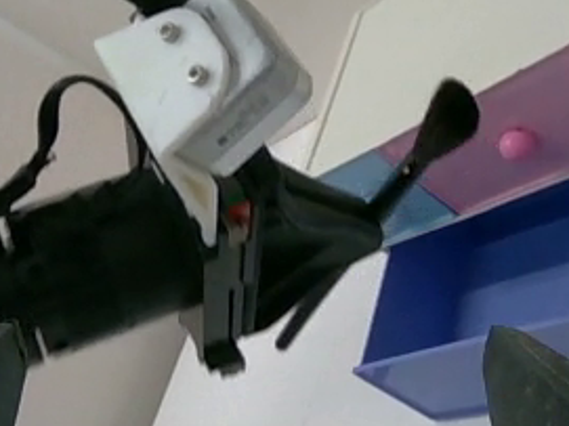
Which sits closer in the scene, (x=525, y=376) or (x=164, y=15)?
(x=525, y=376)

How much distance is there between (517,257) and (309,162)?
0.162m

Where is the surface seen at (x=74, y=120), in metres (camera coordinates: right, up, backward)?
(-0.265, 0.116, -1.043)

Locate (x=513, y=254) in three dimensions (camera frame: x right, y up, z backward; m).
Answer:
(0.160, -0.030, -0.577)

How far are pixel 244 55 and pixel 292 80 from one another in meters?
0.016

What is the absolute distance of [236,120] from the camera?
9.18 inches

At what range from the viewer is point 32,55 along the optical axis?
3.391 feet

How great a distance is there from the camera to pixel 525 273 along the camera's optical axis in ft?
1.830

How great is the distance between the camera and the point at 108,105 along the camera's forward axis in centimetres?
107.5

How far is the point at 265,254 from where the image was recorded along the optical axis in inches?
12.81

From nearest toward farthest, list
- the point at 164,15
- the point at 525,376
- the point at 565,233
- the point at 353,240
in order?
1. the point at 525,376
2. the point at 164,15
3. the point at 353,240
4. the point at 565,233

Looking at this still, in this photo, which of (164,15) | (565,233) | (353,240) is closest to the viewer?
(164,15)

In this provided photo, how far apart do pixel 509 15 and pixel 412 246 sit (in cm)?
19.3

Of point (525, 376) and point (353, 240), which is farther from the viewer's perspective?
point (353, 240)

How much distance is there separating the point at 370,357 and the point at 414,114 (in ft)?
0.530

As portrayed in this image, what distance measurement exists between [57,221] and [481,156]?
268 mm

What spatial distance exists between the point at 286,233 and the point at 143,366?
2.350 feet

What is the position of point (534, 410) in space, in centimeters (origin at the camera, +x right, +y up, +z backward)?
(3.6, -2.9, -11.9)

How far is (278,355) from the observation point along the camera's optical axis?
2.546ft

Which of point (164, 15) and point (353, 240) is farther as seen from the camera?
point (353, 240)

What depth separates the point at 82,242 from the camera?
276 mm

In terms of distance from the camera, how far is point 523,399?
0.408 ft

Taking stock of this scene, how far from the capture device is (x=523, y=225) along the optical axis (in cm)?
58.6
